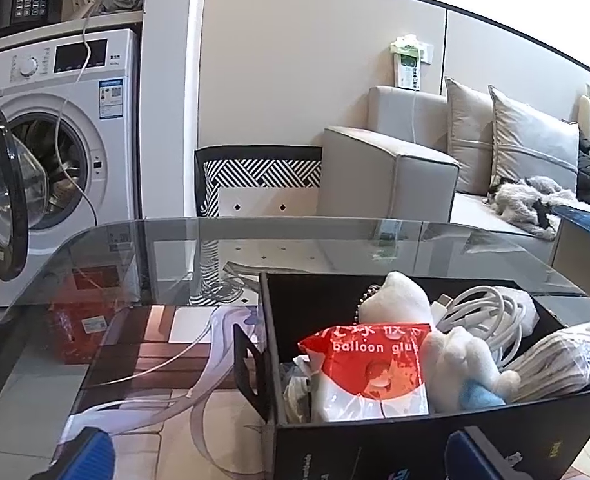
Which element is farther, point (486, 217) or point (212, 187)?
point (212, 187)

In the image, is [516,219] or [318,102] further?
[318,102]

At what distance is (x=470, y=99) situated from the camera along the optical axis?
1389 millimetres

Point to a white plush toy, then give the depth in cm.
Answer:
(458, 357), 15.8 cm

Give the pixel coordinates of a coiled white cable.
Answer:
[491, 306]

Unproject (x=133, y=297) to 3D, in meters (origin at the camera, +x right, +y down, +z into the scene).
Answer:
(-0.149, 0.049, 0.341)

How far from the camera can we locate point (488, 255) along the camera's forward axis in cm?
58.1

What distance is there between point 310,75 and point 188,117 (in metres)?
0.640

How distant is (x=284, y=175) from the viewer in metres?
1.664

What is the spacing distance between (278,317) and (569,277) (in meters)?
0.893

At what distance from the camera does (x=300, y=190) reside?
5.574 ft

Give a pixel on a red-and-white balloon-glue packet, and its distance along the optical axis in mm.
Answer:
(368, 370), 151 mm

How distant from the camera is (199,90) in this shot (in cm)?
150.7

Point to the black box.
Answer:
(439,454)

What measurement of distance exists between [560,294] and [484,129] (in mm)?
1156

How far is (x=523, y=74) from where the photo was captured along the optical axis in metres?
1.619

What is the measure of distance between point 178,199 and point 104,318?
2.814ft

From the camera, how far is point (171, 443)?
0.612 ft

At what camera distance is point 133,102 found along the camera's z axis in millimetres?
1001

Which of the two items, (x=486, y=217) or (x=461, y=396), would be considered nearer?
(x=461, y=396)

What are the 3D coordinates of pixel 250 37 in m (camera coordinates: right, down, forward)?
(-0.169, -0.836, 1.457)
